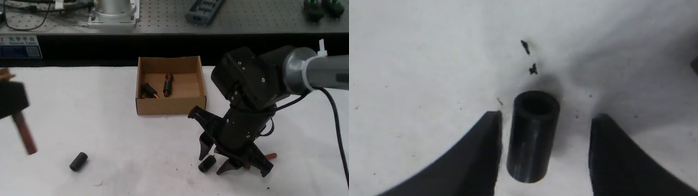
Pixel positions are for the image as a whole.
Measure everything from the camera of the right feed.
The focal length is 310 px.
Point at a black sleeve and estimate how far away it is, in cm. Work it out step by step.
Position in the image: (532, 137)
Opposite edges: (527, 183), (538, 91)
Span in the image = √((538 − 527)² + (183 − 91)²) = 93 px
Physical span ≈ 3.8 cm
Depth = focal length × physical span / span in the image = 310 × 3.8 / 93 = 12.7 cm
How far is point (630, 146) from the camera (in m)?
0.093
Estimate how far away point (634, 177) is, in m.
0.078
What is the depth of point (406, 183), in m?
0.071
